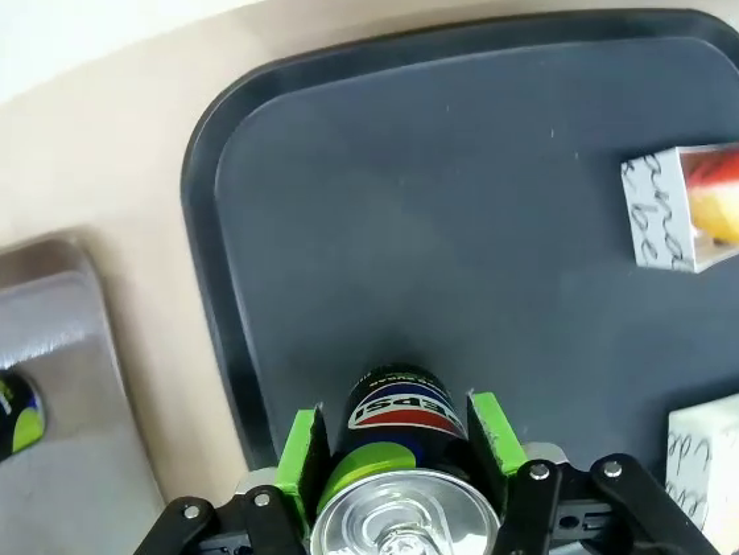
What depth does the camera see the spot at pixel (264, 229) at?
A) 10.2 centimetres B) 22.4 centimetres C) 15.1 centimetres
B) 22.4 centimetres
Give me the range from the camera to the spot at pixel (305, 258).
A) 33.1 centimetres B) 22.5 centimetres C) 15.3 centimetres
B) 22.5 centimetres
Tell me if the Pepsi can at (403, 514) is beyond 7 centimetres from the camera.
A) Yes B) No
A) Yes
Which one is more distant from the lens: the spot at pixel (475, 135) or the spot at pixel (663, 202)?
A) the spot at pixel (663, 202) B) the spot at pixel (475, 135)
B) the spot at pixel (475, 135)
Now find how far the spot at pixel (469, 32) is from the Pepsi can at (403, 514).
A) 9.8 centimetres B) 20.6 centimetres C) 43.4 centimetres D) 4.6 centimetres
B) 20.6 centimetres
